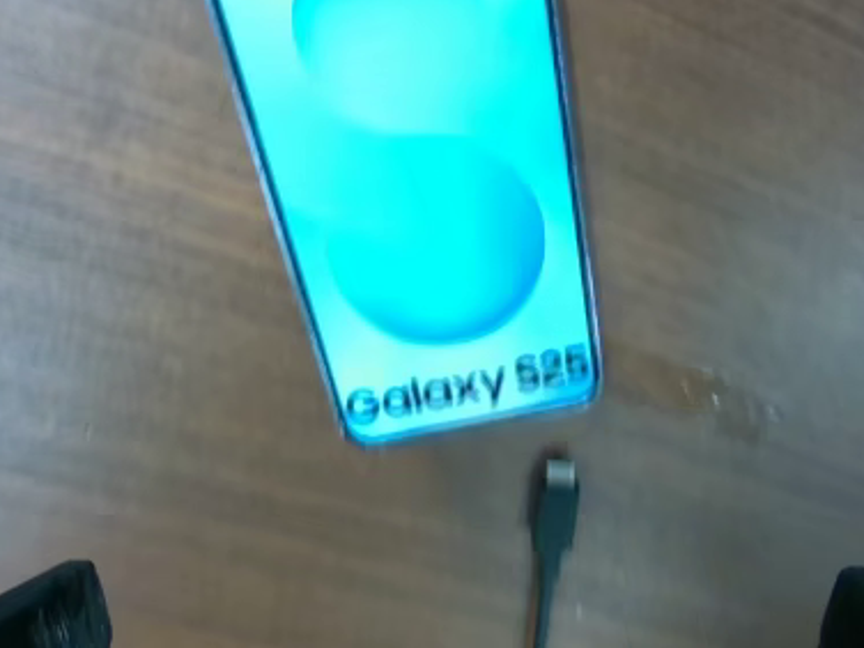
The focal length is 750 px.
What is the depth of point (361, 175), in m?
0.170
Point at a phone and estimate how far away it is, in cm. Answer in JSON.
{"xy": [387, 21], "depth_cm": 15.7}
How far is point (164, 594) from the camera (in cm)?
22.2
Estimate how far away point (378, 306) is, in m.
0.183
